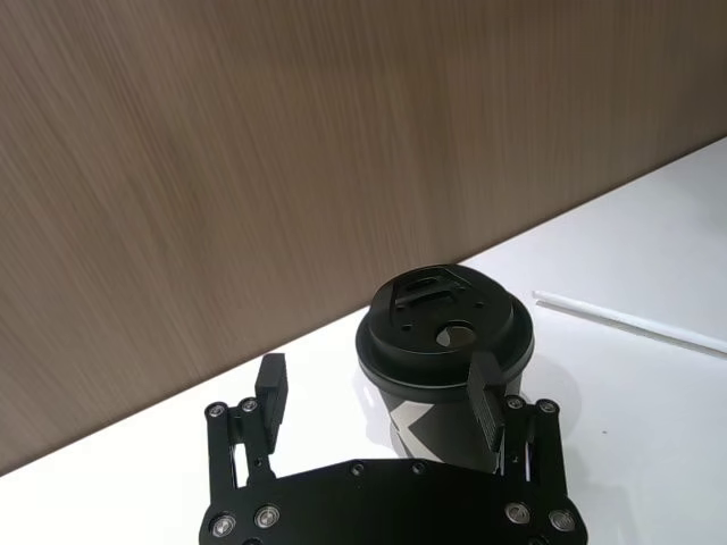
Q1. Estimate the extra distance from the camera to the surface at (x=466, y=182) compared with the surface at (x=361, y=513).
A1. approx. 31 centimetres

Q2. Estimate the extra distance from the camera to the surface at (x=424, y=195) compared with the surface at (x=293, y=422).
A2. approx. 5 centimetres

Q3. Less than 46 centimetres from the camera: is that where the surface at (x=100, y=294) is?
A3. yes

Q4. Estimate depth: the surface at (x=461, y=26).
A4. approx. 33 centimetres

